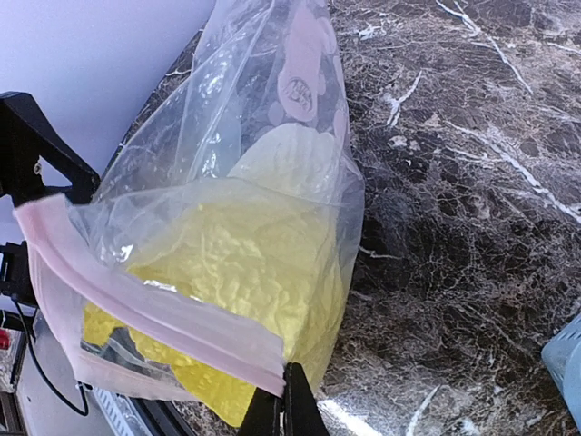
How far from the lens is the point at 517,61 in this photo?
202 mm

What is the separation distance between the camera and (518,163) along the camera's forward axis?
0.184 m

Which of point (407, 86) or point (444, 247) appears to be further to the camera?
point (407, 86)

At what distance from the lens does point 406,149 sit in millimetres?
238

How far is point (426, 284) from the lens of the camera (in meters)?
0.197

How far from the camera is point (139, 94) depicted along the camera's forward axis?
53.7 centimetres

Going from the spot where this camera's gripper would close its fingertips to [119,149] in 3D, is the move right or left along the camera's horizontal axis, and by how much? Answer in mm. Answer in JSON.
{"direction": "left", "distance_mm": 313}

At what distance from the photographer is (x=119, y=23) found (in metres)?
0.461

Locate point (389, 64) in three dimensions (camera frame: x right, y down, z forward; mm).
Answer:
(108, -154, 273)

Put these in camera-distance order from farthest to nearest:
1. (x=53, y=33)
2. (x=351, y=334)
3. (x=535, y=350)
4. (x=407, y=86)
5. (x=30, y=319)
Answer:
(x=30, y=319) → (x=53, y=33) → (x=407, y=86) → (x=351, y=334) → (x=535, y=350)

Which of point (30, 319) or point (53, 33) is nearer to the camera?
point (53, 33)

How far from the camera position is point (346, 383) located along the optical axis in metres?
0.201

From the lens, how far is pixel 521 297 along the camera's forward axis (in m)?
0.159

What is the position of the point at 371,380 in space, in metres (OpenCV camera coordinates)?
(0.063, 0.114, 0.193)

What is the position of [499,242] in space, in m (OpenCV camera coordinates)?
(0.150, 0.016, 0.178)

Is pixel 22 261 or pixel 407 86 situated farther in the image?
pixel 22 261

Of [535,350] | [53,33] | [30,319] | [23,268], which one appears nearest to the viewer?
[535,350]

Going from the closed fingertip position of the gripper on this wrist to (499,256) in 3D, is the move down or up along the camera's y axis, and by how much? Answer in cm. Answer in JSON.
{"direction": "up", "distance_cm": 2.6}

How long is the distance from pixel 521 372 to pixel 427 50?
0.950 feet

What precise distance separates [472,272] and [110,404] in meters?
0.434

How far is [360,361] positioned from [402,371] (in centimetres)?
3.2

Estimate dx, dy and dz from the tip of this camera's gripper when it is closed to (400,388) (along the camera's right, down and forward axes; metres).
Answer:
(0.081, 0.064, 0.087)

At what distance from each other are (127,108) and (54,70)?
17.1 cm

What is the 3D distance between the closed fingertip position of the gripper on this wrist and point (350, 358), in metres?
0.133

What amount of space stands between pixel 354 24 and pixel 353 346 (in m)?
0.344

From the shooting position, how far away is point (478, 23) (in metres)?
0.232

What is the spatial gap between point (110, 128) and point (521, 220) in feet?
2.107
